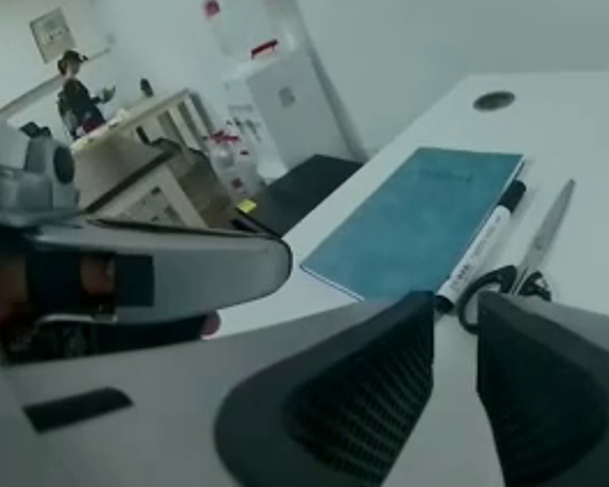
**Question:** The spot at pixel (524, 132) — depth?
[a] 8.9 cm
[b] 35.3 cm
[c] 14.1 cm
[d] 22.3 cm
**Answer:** [b]

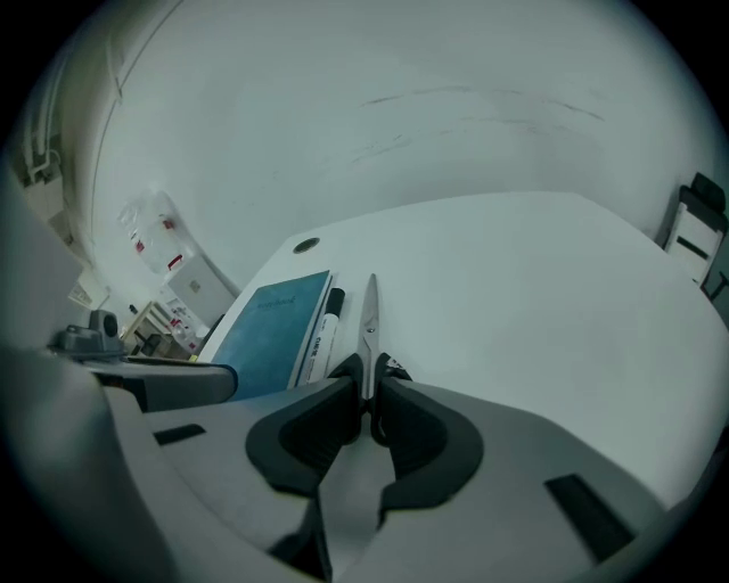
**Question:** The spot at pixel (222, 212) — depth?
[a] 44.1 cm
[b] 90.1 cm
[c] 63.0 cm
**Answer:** [c]

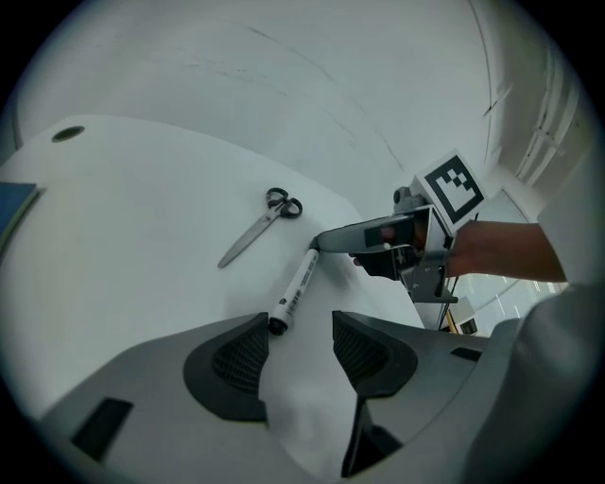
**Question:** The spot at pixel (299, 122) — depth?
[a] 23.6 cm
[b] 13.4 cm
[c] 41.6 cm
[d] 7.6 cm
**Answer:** [c]

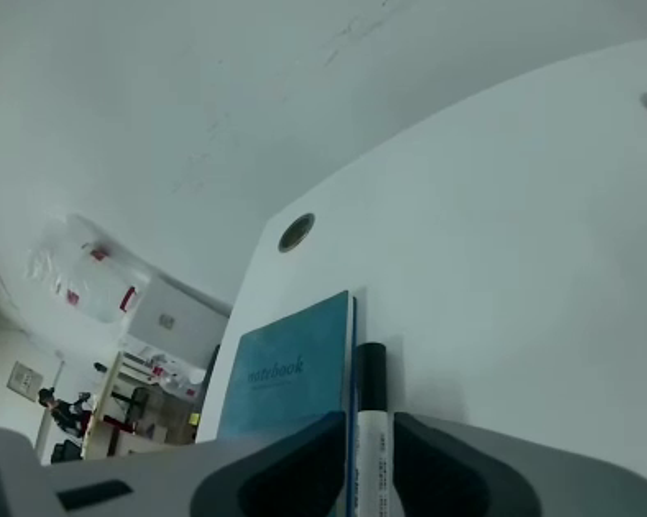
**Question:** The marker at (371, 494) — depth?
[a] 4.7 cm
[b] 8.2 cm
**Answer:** [b]

